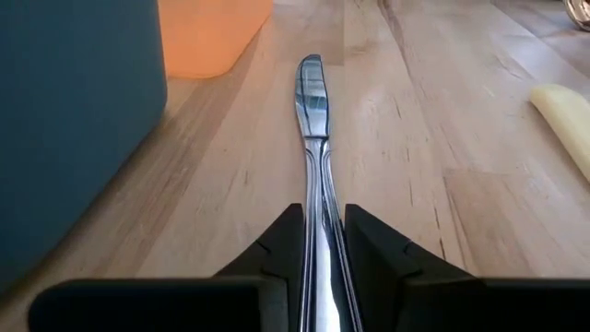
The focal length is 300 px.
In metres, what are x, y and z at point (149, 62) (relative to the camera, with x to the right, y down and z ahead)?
(-0.071, -0.051, 0.142)

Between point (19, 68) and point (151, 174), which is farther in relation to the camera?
point (151, 174)

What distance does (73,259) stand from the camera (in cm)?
11.0

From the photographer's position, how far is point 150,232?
0.12m

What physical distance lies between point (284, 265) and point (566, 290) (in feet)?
0.15

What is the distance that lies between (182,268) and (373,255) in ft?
0.23

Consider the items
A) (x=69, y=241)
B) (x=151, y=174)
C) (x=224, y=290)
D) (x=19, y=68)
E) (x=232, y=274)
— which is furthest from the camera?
(x=151, y=174)

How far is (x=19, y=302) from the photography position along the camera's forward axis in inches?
4.04

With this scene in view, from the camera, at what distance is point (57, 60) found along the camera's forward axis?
93mm

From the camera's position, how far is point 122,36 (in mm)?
120

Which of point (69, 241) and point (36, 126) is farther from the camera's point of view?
point (69, 241)

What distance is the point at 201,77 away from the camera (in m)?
0.20

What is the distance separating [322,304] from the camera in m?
0.10

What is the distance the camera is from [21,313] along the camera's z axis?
4.05 inches

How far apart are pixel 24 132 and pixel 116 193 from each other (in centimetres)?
4.9

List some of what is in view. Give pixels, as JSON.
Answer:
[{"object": "silver table knife", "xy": [311, 92]}]

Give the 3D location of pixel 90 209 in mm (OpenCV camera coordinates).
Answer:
(-86, 17, 124)
